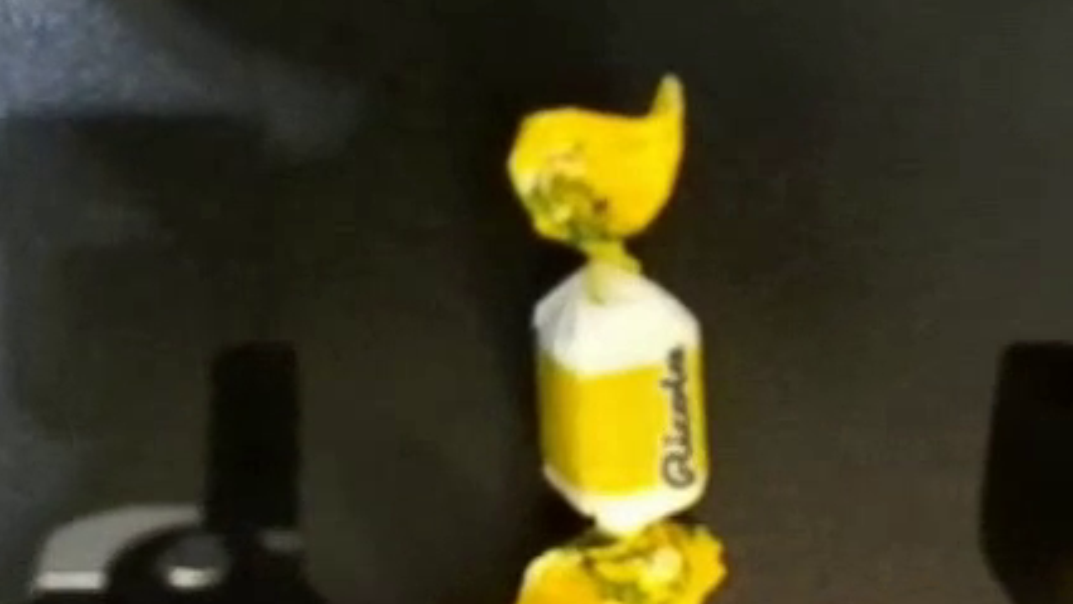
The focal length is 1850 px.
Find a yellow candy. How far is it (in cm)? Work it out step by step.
Location: (610, 585)
Edge pixels: (543, 556), (706, 599)
Size in pixels = √((706 - 543)² + (599 - 556)²) = 169 px
Real size ≈ 1.8 cm
Distance from the camera = focal length × real size / size in pixels = 1850 × 1.8 / 169 = 19.7 cm
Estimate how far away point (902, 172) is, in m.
0.185
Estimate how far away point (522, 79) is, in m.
0.179
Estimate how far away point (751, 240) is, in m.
0.186
